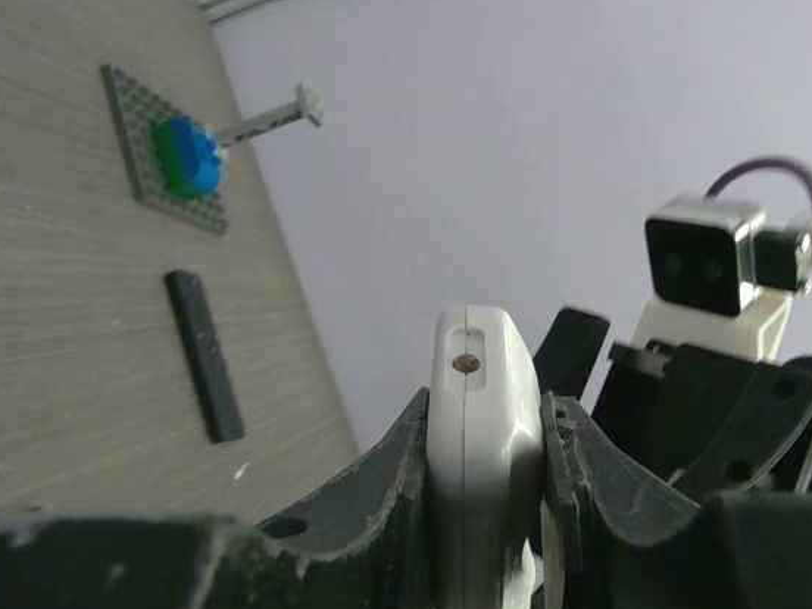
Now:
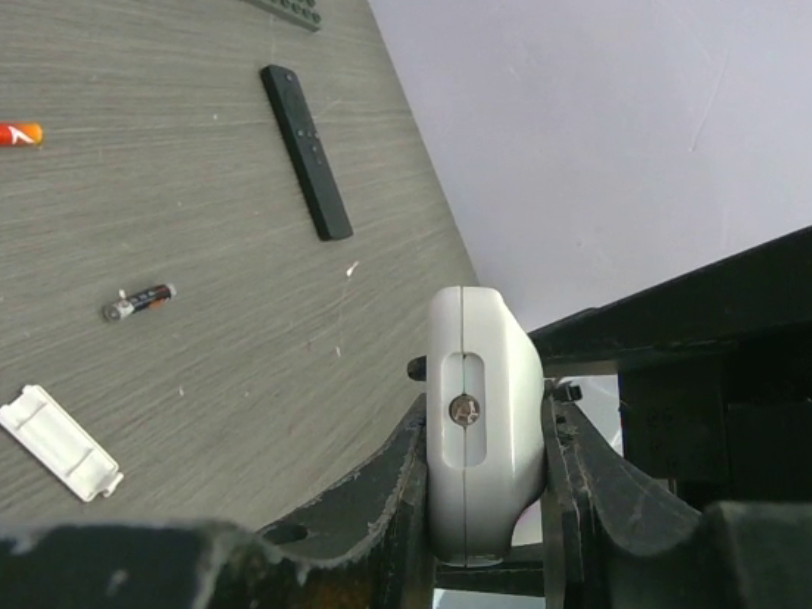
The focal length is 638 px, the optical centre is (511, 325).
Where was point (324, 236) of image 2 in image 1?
[215, 438]
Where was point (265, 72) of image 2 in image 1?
[170, 277]
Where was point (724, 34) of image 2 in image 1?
[596, 252]
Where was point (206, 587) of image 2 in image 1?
on the gripper
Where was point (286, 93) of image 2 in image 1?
[188, 296]
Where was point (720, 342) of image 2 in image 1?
moved
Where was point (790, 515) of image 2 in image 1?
on the gripper
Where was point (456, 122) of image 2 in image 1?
[352, 317]
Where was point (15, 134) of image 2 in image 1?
out of view
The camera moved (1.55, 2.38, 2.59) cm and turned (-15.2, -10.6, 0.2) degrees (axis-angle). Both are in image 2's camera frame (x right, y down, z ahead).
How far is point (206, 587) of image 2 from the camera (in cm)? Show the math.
Match in image 1: it moves with the camera, so can't triangulate
Depth by eye ≈ 3.3 cm
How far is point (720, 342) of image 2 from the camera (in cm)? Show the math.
Match in image 1: it moved, so can't triangulate
Depth by eye ≈ 16.6 cm
